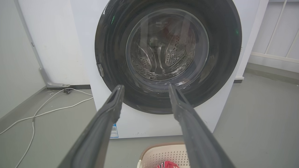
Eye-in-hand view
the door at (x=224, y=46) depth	384 mm
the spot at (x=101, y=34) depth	350 mm
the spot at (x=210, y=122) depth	605 mm
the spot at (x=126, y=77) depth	438 mm
